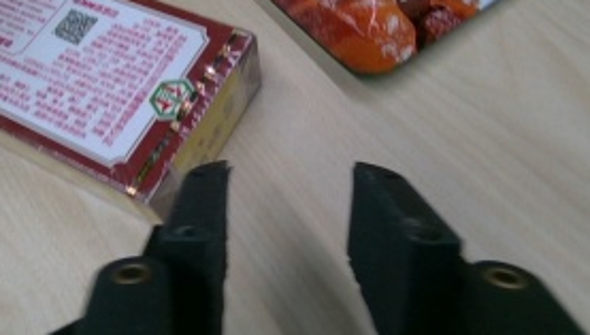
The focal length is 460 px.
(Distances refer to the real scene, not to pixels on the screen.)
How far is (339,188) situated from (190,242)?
0.251ft

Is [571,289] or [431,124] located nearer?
[571,289]

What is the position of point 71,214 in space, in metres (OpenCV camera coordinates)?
(-0.069, 0.014, 0.136)

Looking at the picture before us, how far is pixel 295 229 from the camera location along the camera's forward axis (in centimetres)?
13.3

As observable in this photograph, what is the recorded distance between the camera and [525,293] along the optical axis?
6.7 centimetres

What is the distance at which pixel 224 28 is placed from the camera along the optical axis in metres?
0.135

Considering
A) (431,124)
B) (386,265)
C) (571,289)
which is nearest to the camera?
(386,265)

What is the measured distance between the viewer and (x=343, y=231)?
133 mm

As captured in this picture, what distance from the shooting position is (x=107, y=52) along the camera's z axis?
0.132 meters

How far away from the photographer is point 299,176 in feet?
0.461

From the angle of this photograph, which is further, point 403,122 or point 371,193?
point 403,122

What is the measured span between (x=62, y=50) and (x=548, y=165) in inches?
5.79

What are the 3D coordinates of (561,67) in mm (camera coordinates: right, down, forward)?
(84, -32, 156)

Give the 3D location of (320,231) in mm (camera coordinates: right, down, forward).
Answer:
(7, 18, 133)

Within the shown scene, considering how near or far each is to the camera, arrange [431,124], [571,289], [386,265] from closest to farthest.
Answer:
[386,265]
[571,289]
[431,124]

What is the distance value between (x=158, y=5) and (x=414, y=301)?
11.3cm

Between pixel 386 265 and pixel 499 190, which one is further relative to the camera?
pixel 499 190

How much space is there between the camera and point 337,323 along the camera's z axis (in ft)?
0.403

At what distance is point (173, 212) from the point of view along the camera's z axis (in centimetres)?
7.6

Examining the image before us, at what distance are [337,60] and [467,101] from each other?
0.043 m

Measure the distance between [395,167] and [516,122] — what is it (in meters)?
0.040

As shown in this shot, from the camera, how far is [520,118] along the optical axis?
0.488 feet

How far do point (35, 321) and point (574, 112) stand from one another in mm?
170
